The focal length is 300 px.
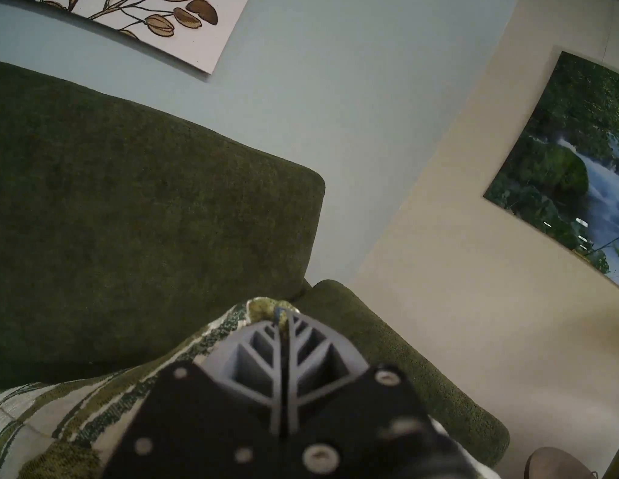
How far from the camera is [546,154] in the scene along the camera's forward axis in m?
1.169

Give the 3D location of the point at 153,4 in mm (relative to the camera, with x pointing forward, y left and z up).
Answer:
(543, 341, 529)

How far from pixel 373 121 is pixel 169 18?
80.8 centimetres

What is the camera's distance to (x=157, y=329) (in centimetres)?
48.4

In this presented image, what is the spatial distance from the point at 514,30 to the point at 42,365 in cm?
211.0

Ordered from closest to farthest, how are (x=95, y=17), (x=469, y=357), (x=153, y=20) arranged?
(x=95, y=17) → (x=153, y=20) → (x=469, y=357)

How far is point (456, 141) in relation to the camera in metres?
1.450

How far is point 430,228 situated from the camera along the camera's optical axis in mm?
1507

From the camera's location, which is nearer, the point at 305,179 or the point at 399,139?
the point at 305,179

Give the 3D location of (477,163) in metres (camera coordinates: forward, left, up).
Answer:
(1.379, -0.812, 0.361)

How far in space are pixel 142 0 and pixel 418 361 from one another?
3.062 feet

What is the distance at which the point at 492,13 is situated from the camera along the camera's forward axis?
3.825 ft

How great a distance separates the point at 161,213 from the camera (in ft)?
1.482

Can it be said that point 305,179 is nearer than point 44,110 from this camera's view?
No

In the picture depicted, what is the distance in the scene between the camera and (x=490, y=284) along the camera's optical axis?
50.78 inches

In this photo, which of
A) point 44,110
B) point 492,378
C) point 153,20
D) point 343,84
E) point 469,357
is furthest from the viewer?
point 469,357

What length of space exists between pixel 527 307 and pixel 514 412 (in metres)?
0.449

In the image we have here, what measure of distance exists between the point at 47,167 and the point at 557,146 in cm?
166.0

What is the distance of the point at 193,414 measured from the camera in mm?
63

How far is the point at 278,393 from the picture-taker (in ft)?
0.263

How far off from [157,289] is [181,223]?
11.9 cm

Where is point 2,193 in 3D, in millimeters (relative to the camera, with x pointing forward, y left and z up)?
(293, 397, 60)

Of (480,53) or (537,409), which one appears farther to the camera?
(480,53)
